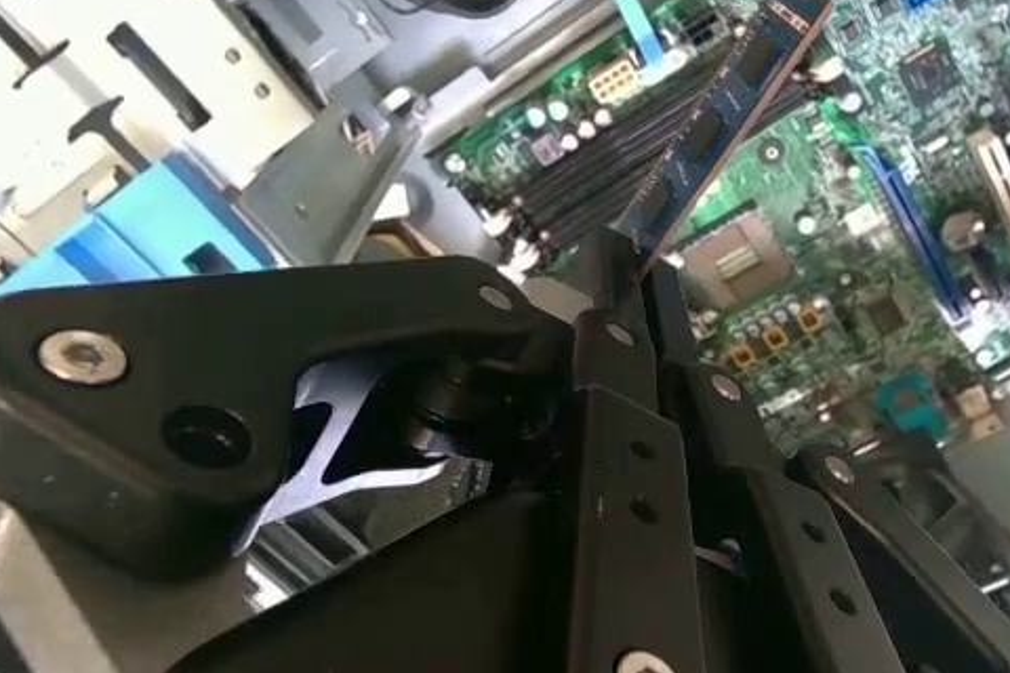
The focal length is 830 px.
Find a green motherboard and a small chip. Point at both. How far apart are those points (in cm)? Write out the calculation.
Green motherboard: at (916, 221), depth ≈ 37.1 cm
Small chip: at (928, 74), depth ≈ 34.7 cm
Difference across the image ≈ 6.0 cm
Depth difference = 37.1 - 34.7 = 2.4 cm
Straight-line distance = √(difference across the image² + depth difference²) = √(6.0² + 2.4²) = 6.5 cm
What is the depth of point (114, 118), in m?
0.21
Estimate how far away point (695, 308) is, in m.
0.40
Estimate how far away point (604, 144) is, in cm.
35.4
